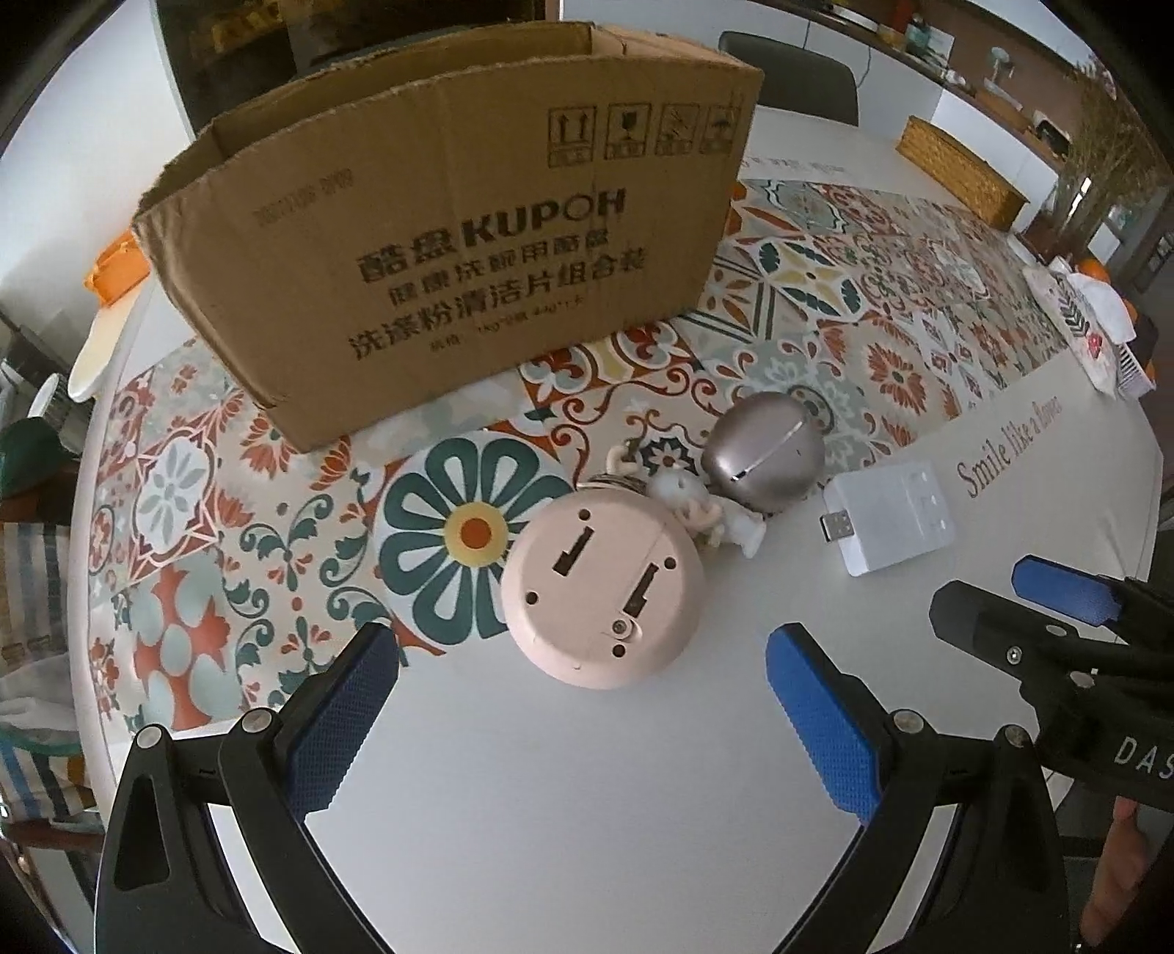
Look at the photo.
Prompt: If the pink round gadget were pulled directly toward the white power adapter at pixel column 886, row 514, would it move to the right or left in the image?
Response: right

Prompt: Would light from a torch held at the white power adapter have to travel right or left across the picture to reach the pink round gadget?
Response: left

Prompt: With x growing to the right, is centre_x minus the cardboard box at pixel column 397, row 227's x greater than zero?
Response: yes

